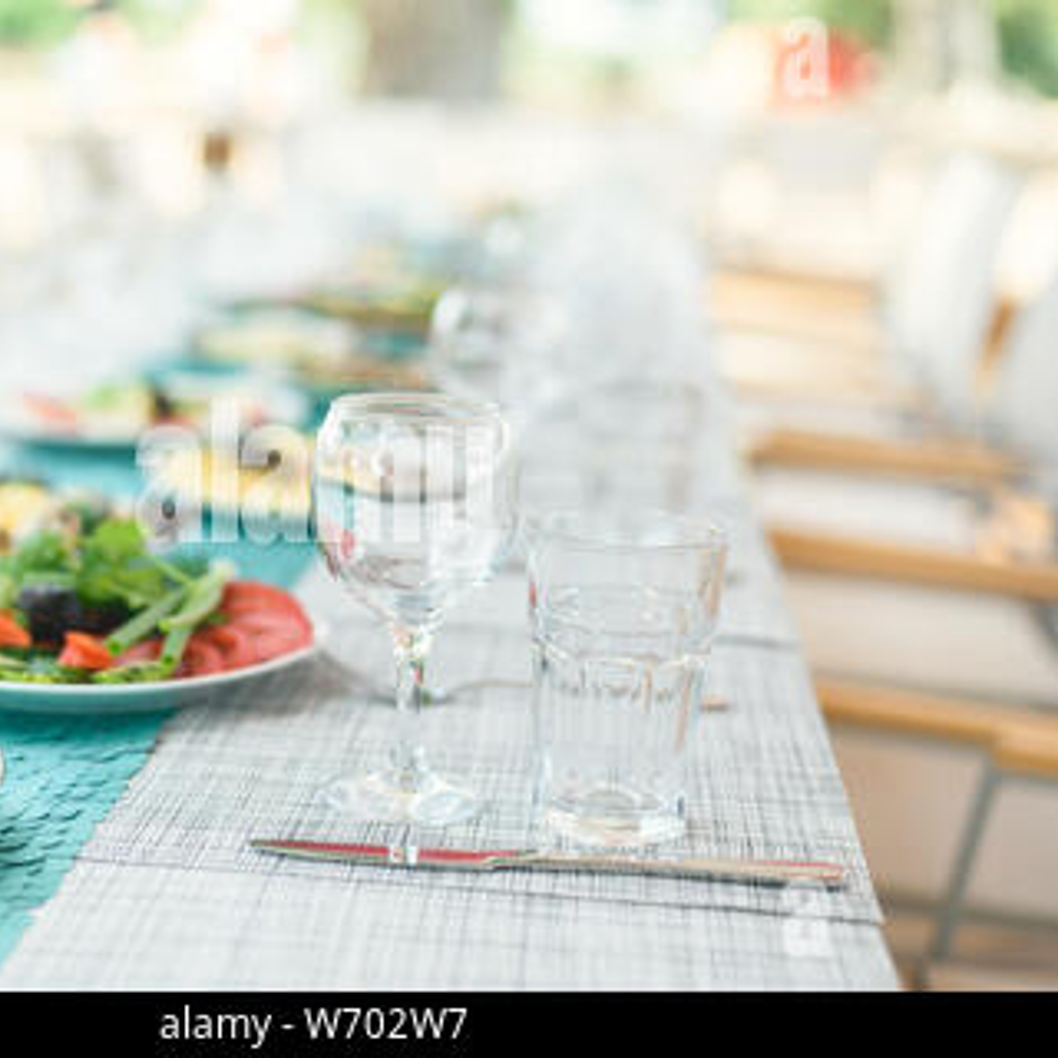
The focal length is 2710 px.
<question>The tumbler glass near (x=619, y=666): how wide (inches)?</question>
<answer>Approx. 3 in</answer>
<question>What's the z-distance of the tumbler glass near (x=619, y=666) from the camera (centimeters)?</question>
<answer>Approx. 109 cm</answer>
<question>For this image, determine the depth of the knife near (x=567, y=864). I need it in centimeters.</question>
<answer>Approx. 103 cm</answer>
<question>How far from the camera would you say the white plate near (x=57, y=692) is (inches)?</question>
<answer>Approx. 45 in</answer>
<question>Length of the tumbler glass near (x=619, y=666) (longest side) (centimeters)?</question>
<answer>Approx. 13 cm</answer>
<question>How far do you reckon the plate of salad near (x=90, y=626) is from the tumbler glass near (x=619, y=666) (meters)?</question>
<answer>Approx. 0.25 m</answer>
